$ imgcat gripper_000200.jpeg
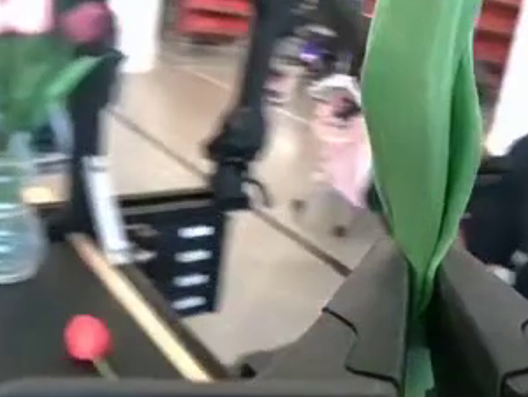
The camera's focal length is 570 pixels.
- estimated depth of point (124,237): 2.6 ft
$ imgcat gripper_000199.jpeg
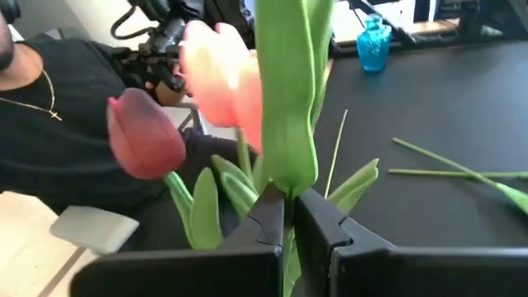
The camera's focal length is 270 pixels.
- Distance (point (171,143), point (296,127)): 0.2 ft
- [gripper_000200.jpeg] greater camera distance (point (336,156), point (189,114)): point (189,114)
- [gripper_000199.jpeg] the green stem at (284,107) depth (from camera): 0.3 ft
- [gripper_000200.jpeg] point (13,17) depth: 1.8 ft
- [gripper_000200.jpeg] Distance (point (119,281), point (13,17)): 1.1 ft
